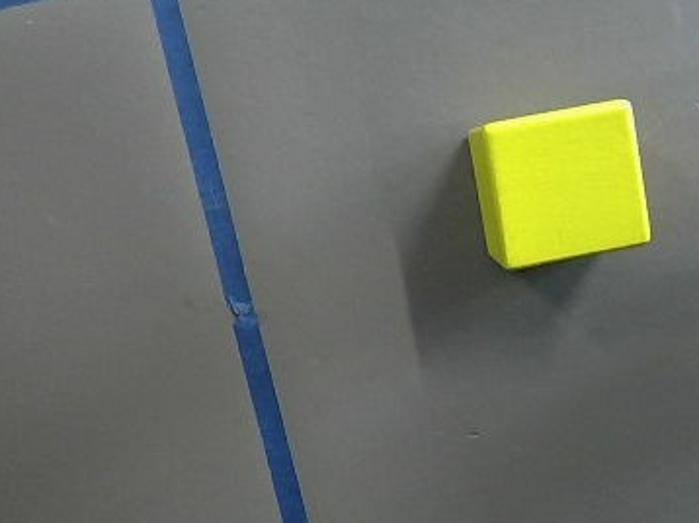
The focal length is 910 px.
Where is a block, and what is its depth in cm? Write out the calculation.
Pixel: (559, 174)
Edges: (548, 111), (572, 255)
Span in pixels = √((572 - 548)² + (255 - 111)²) = 146 px
True span ≈ 4.8 cm
Depth = focal length · true span / span in pixels = 910 · 4.8 / 146 = 29.9 cm
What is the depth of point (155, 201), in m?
0.342
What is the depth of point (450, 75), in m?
0.341
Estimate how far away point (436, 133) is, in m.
0.343
